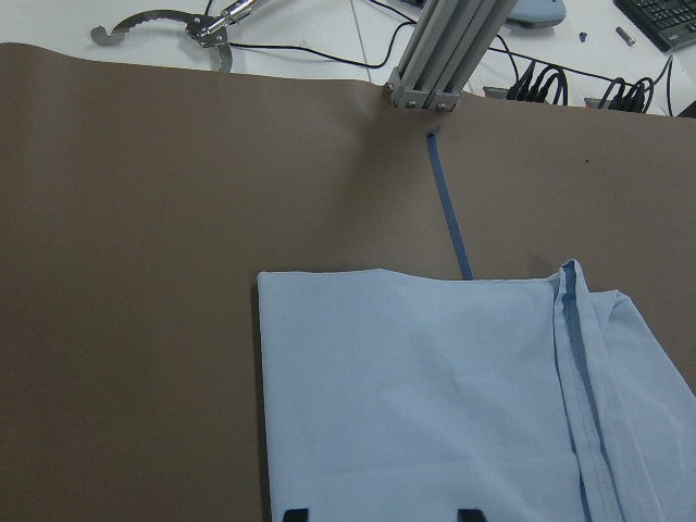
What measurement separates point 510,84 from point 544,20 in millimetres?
162

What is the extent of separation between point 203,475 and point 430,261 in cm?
23.6

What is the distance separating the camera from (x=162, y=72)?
43.8 centimetres

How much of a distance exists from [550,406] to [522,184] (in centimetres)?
21.8

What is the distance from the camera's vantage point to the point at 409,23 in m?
0.744

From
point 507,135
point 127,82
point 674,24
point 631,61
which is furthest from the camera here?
point 674,24

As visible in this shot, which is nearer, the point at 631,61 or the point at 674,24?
the point at 631,61

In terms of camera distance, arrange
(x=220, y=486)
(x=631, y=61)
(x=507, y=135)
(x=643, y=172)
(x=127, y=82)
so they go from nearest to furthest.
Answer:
(x=220, y=486) < (x=127, y=82) < (x=507, y=135) < (x=643, y=172) < (x=631, y=61)

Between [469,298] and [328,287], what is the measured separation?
12.0cm

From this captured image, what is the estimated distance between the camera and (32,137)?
37.6 cm

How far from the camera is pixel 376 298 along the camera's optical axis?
39.6 centimetres

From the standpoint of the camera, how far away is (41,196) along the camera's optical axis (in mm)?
358

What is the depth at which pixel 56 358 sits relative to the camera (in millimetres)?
314

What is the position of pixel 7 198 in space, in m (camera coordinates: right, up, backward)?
(-0.237, 0.046, -0.350)

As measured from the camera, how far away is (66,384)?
0.309 meters

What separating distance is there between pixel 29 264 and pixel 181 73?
0.210 m

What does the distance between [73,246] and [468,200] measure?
32.8cm

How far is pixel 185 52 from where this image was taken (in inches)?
23.28

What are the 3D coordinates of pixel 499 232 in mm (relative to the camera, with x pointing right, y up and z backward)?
(138, 29, -463)

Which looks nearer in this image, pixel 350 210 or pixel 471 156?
pixel 350 210

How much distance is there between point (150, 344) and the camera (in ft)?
1.093

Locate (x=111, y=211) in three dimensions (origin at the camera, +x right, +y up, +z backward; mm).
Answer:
(-172, 38, -368)

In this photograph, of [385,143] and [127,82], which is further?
[385,143]
